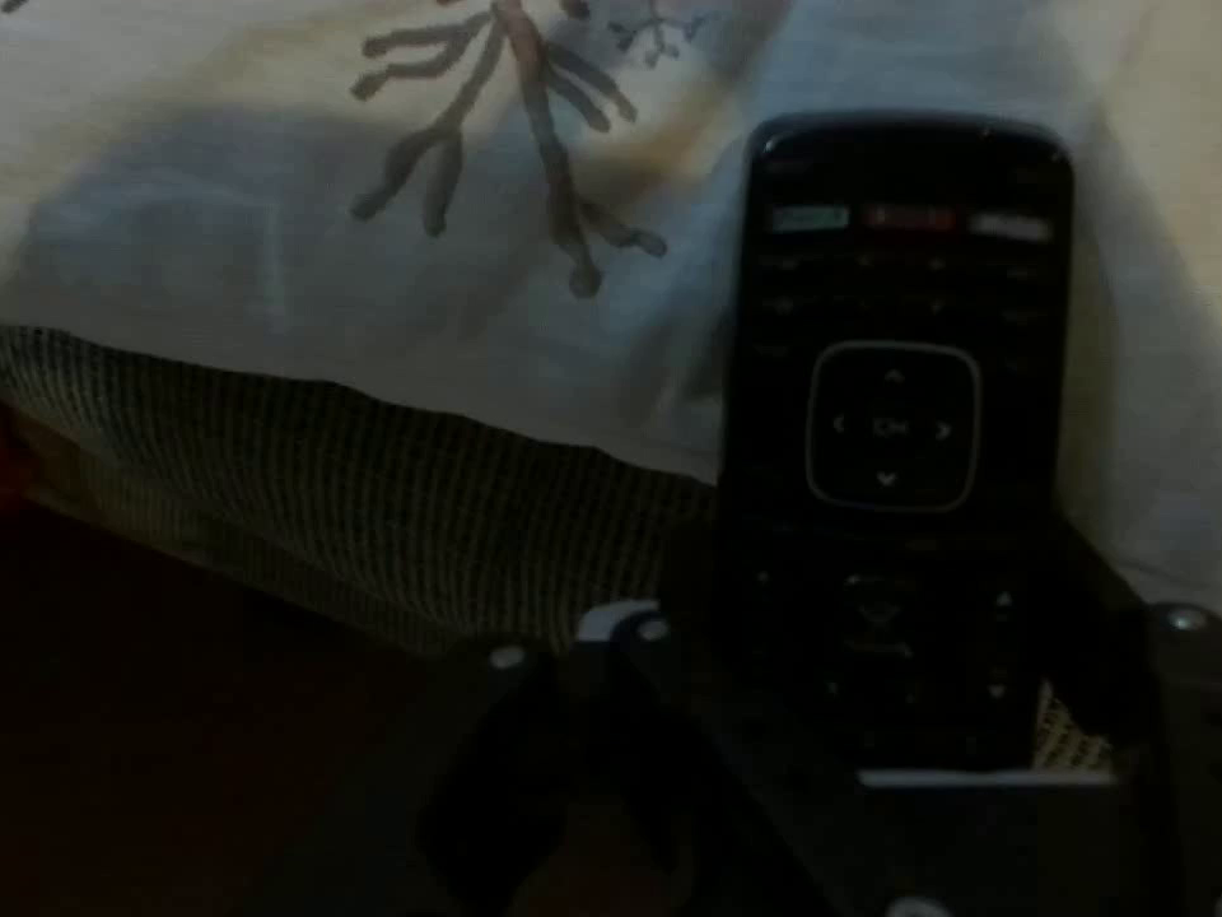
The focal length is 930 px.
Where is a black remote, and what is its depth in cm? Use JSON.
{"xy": [898, 358], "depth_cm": 14.4}
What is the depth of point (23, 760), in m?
0.454
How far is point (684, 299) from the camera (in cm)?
16.4
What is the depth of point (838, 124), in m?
0.146
